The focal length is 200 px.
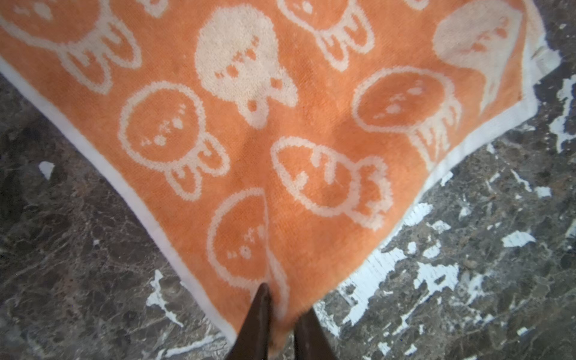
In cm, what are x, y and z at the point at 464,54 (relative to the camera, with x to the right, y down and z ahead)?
(10.5, -6.7, 11.5)

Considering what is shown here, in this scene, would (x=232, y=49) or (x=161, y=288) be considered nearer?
(x=232, y=49)

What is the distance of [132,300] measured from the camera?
14.5 cm

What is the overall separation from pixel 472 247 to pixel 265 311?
0.177 m

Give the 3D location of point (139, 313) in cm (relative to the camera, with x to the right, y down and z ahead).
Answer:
(-10.2, 9.2, 14.7)

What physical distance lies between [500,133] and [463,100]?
53 mm

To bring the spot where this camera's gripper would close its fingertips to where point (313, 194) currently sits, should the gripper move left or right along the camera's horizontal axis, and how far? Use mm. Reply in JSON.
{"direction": "right", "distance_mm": 18}

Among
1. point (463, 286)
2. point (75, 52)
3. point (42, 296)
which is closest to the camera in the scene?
point (75, 52)

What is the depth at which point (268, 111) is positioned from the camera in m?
0.118

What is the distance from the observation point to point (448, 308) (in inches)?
6.51

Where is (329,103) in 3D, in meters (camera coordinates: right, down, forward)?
(0.029, -0.042, 0.117)

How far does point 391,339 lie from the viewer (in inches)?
6.55

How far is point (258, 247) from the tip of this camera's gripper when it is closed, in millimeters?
34

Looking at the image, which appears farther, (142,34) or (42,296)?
(42,296)

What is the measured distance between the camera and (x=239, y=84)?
11.7 cm

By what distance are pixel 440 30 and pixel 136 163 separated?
0.192 meters

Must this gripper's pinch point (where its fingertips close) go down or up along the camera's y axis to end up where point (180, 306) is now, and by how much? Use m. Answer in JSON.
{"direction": "down", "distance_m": 0.036}

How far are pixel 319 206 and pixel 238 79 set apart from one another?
0.081 m

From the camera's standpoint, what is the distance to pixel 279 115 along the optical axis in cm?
11.7

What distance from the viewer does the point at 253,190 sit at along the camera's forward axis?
12.3cm

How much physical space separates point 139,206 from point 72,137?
5.1 cm

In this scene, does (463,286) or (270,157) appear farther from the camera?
(463,286)

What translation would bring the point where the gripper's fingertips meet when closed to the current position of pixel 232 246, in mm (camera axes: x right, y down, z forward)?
(-29, -12, 31)

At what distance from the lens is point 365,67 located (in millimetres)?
119

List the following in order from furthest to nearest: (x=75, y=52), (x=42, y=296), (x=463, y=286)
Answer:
1. (x=463, y=286)
2. (x=42, y=296)
3. (x=75, y=52)

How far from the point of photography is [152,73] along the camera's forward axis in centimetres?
11.4

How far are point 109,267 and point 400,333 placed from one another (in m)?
0.228
